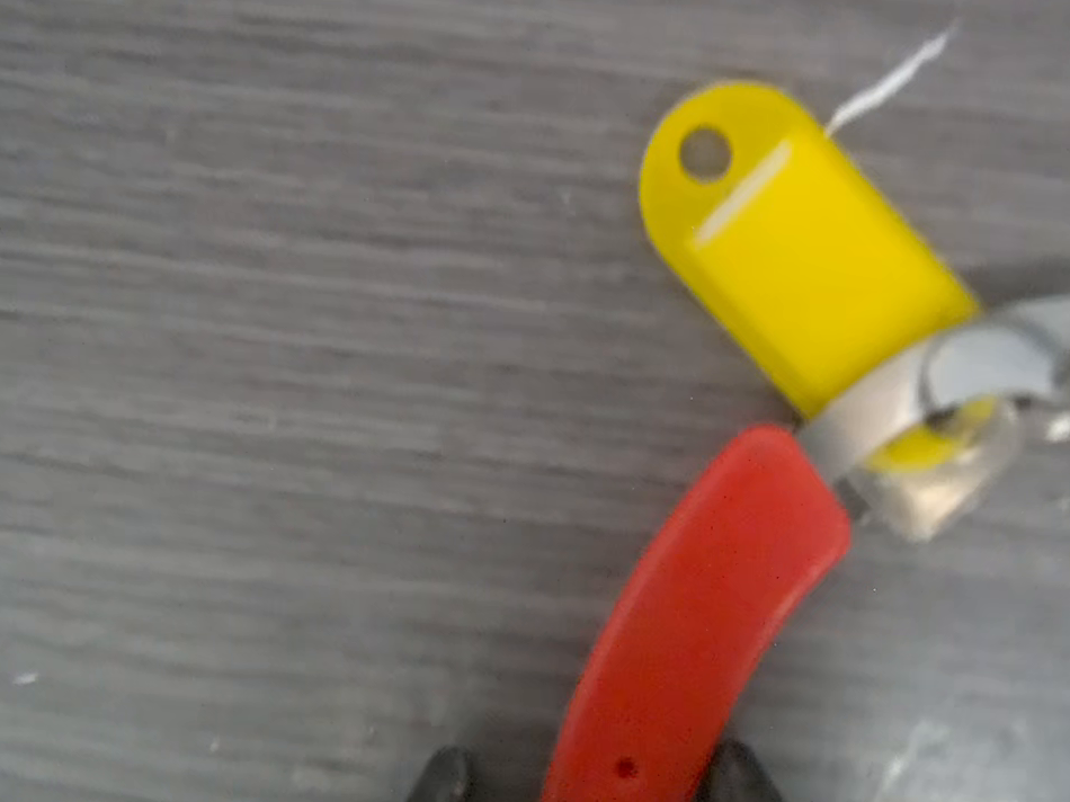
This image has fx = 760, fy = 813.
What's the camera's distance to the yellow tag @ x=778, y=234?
About 87 millimeters.
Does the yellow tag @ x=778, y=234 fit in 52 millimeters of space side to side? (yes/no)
yes
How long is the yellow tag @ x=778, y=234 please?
Roughly 37 millimeters at its longest.
